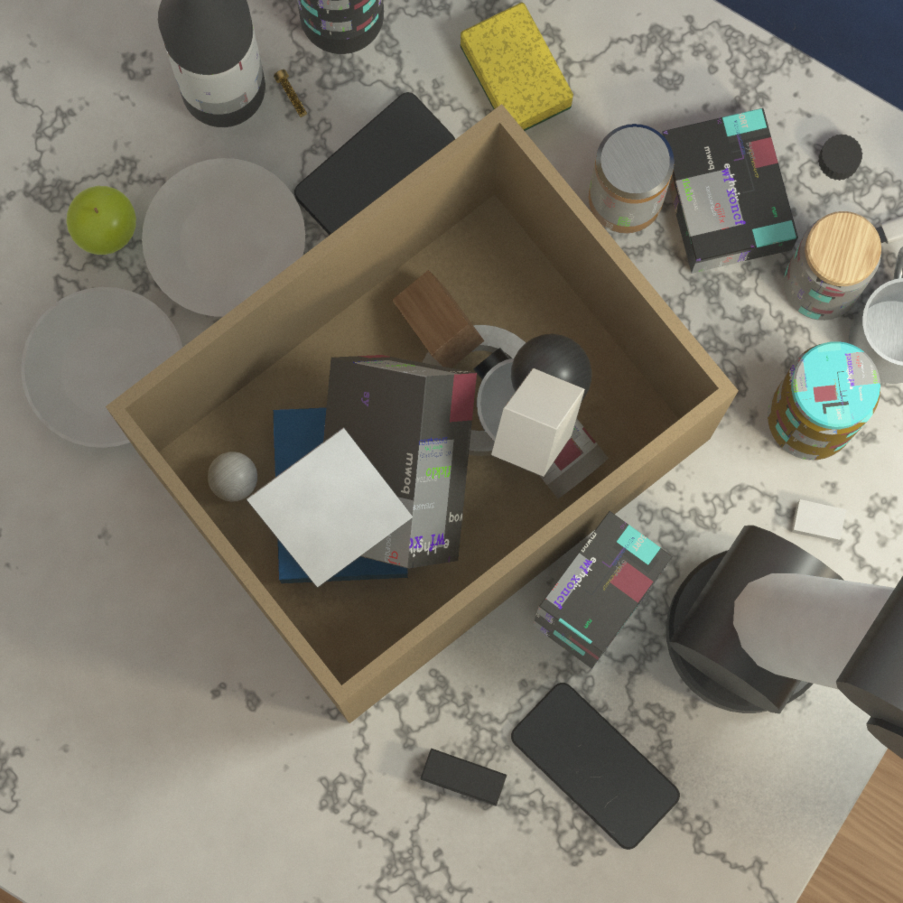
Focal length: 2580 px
Determine whether the jar at (833,265) is positioned at a distance of less than 1m from the camera. Reply YES or NO.
=> NO
Roughly how far is the jar at (833,265) from the spot at (96,254) in the actual scene? Reply in plain English.
=> Looks like 0.64m.
what is distance between the phone at (595,766) and the spot at (237,435)
Reply in plain English.
=> Close to 0.42m.
How far back from the lens is the box at (537,422)? Reply in plain English.
=> Close to 2.03m.
Work out how far the phone at (595,766) is from the camera's viewpoint. Reply in plain English.
=> About 2.20m from the camera.
